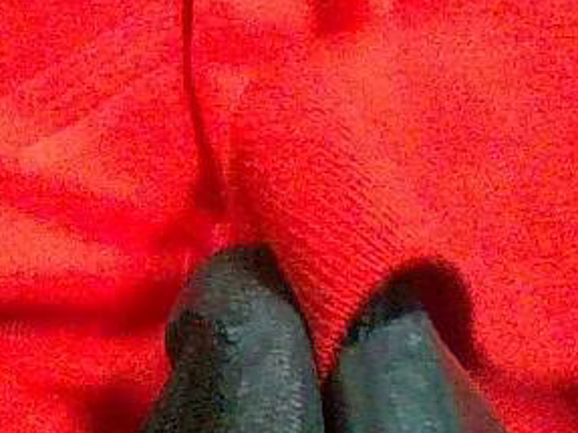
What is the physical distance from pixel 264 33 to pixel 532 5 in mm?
43

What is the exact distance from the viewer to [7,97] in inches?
4.66

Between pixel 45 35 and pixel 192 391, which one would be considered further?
pixel 45 35

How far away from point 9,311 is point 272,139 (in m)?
0.05

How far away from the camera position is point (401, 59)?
0.12 meters

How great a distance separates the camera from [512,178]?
0.11 meters

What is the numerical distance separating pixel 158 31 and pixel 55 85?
20 mm

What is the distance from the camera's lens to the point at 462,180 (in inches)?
4.23

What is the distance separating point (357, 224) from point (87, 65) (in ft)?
0.21

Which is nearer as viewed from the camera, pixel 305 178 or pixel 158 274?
pixel 305 178

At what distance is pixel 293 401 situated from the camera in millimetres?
66

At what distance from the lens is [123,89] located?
12.6cm

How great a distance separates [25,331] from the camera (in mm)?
111

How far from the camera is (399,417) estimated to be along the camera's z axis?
66 mm

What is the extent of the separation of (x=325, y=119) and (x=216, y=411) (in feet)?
0.13

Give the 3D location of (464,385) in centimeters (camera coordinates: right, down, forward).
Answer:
(1.5, 1.4, 7.0)

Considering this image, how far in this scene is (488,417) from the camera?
68 mm

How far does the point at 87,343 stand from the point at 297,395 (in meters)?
0.06

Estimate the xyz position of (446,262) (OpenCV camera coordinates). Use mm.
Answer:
(15, 4, 79)

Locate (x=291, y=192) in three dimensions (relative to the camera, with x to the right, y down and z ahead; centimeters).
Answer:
(0.0, -0.2, 8.3)

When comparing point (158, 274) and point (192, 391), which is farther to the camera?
point (158, 274)
